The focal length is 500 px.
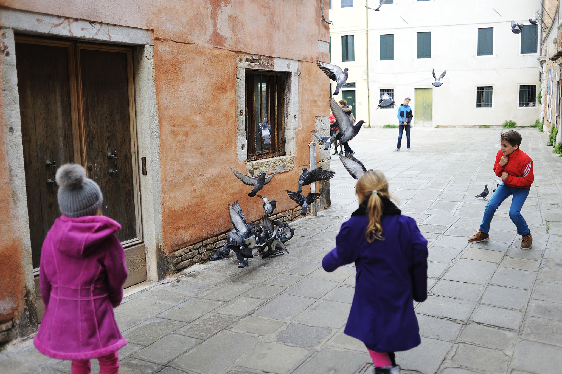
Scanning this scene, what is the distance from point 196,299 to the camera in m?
4.68

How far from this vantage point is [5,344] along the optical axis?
12.1 ft

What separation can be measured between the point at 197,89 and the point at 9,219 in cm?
253

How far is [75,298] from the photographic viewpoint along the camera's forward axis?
250cm

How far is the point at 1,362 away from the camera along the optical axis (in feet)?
11.4

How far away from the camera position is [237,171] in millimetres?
6309

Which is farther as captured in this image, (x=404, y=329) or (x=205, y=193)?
(x=205, y=193)

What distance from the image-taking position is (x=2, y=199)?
3.64 m

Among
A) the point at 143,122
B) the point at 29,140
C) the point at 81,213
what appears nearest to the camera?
the point at 81,213

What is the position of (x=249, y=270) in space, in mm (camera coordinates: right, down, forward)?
(-346, 909, 5504)

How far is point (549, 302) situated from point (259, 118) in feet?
14.2

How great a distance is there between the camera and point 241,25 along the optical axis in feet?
20.4

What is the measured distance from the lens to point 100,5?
171 inches

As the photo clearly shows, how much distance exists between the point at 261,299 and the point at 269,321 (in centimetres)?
50

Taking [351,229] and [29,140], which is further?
[29,140]

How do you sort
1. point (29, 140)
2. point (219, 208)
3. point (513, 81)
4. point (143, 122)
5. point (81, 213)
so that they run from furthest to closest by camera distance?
1. point (513, 81)
2. point (219, 208)
3. point (143, 122)
4. point (29, 140)
5. point (81, 213)

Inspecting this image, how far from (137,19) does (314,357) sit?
341 cm

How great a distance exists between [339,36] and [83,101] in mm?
28430

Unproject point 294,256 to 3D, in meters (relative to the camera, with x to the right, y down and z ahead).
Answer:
(0.16, 0.83, 5.97)

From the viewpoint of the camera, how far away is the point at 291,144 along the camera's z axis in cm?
764

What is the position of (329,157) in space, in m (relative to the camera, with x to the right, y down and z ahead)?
(0.84, -0.50, 8.73)

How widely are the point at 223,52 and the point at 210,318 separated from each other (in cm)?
320

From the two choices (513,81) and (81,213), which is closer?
(81,213)
